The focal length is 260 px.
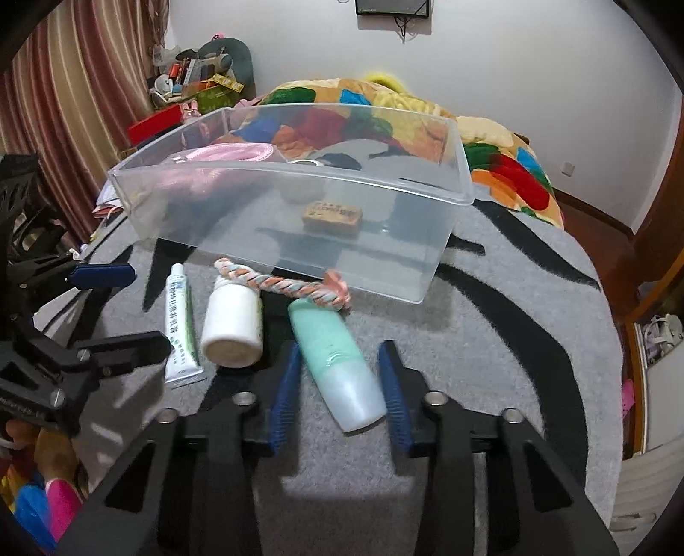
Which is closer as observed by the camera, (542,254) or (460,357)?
(460,357)

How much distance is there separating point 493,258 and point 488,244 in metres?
0.016

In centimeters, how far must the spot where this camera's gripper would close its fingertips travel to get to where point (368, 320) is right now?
2.6

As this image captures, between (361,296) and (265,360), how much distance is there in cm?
6.4

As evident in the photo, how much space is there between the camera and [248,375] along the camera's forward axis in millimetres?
119

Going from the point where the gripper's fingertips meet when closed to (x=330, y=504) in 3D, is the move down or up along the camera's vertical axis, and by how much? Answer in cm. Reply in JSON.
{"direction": "down", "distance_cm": 5.2}

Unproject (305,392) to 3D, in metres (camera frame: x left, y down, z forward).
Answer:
(0.014, 0.049, 0.113)

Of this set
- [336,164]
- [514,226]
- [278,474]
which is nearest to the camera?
[278,474]

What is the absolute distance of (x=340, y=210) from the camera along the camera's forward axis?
115 mm

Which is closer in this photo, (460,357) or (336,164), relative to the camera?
(460,357)

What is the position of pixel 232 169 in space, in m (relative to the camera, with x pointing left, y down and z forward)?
(0.050, -0.056, 0.112)

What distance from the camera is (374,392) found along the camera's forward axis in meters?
0.103

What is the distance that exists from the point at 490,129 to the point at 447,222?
28.72 inches

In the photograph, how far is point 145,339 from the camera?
0.106m

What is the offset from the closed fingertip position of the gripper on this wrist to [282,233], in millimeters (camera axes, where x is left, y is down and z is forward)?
(30, -64, 11)

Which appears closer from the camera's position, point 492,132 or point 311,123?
point 311,123

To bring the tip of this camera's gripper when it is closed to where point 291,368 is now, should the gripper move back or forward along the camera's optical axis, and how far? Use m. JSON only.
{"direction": "back", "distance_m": 0.031}

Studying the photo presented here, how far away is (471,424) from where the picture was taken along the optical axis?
0.216 feet

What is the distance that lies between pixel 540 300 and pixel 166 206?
0.270 m

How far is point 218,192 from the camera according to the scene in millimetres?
130

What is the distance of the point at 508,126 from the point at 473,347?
5.681 feet

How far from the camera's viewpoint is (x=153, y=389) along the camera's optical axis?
0.110 metres

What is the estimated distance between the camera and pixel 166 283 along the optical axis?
5.76 inches

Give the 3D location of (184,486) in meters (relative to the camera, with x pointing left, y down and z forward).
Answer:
(0.043, 0.057, 0.048)

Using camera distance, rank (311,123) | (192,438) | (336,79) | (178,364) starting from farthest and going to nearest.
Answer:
(336,79)
(311,123)
(178,364)
(192,438)

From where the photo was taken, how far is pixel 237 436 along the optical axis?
6.0 cm

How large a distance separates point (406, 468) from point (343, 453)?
2.8cm
